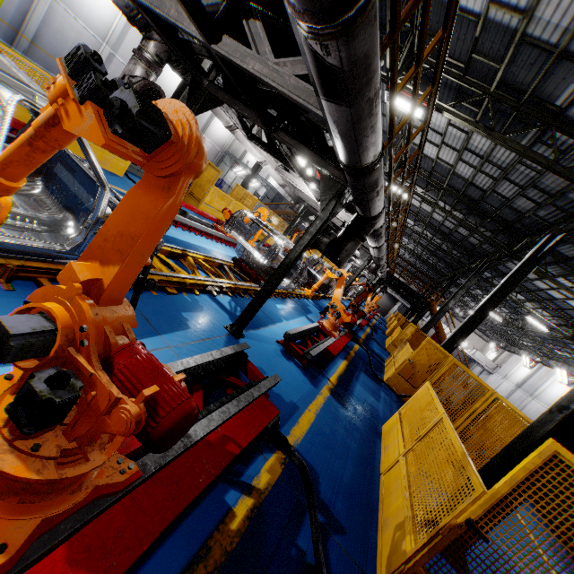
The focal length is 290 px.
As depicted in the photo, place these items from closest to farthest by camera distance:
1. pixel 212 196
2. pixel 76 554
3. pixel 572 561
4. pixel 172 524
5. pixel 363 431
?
pixel 76 554 < pixel 172 524 < pixel 572 561 < pixel 363 431 < pixel 212 196

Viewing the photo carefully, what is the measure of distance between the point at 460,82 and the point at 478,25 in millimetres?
1771

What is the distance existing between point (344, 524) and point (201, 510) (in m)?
1.90

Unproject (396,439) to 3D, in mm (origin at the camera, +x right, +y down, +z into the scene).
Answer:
(2061, 2868, 5383)

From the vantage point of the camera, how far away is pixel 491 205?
14.2 meters

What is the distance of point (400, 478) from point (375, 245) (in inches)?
213

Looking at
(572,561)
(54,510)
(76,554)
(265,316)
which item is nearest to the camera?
(76,554)

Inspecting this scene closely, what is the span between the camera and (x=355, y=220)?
569 cm

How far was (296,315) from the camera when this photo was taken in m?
9.98

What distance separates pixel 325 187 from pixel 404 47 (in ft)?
24.5

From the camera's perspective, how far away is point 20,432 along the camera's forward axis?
4.12ft

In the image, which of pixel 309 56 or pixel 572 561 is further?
pixel 572 561

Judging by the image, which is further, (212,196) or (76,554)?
(212,196)

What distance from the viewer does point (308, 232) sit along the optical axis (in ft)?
16.8

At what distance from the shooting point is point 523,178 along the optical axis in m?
11.0

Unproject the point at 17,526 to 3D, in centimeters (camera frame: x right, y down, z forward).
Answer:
(-121, 108, 129)

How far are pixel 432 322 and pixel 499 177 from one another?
963 cm

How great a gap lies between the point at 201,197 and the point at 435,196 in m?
14.0

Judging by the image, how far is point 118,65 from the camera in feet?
75.2

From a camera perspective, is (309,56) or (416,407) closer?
(309,56)

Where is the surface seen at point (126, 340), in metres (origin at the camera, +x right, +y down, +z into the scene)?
(-0.91, 0.30, 1.63)

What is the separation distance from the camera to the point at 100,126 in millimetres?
1297

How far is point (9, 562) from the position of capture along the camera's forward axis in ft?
4.00
